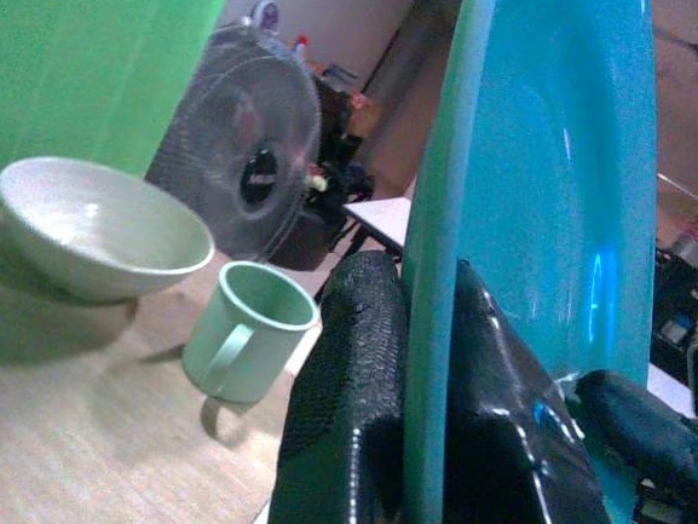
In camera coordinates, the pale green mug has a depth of 34.5 centimetres.
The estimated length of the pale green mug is 11.2 centimetres.
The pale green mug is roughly 7.4 centimetres across.
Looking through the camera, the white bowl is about 43.2 centimetres away.
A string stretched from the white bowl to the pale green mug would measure 19.0 centimetres.
